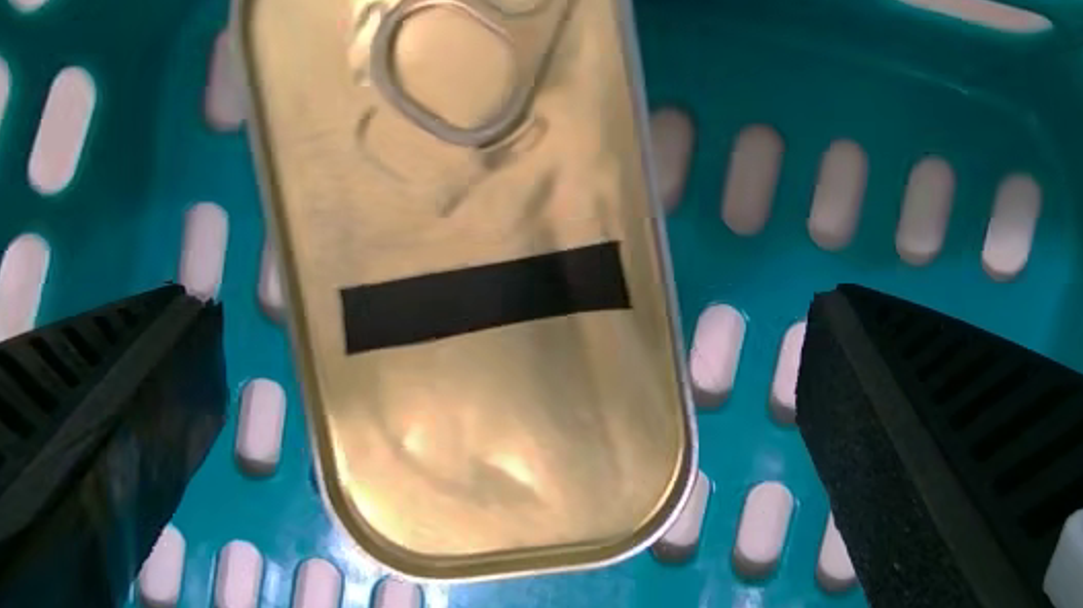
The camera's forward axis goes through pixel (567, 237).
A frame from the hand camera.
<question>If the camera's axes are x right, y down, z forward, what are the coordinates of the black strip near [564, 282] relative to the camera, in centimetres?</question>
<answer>0.0, 0.6, 11.0</answer>
